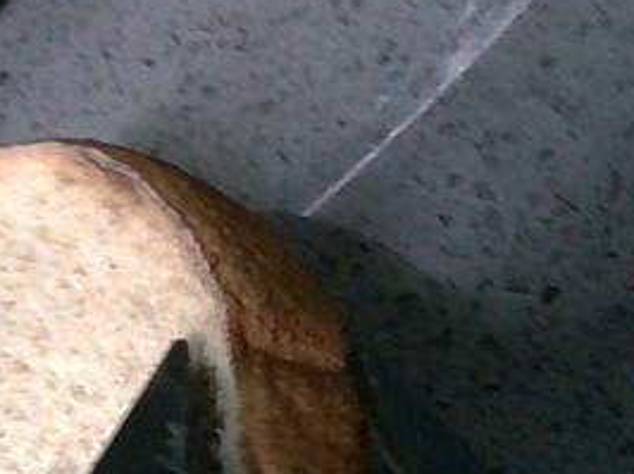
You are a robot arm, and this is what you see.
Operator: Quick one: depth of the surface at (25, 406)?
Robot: 11.6cm, roughly.
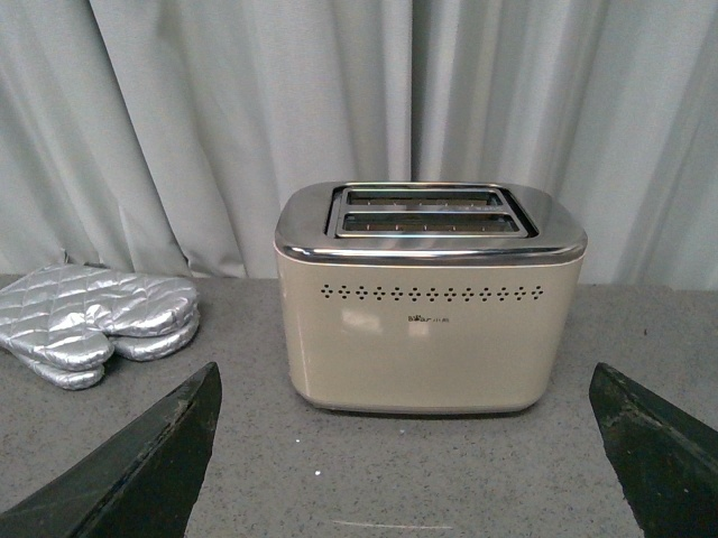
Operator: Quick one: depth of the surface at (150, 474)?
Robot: 7.2cm, roughly.
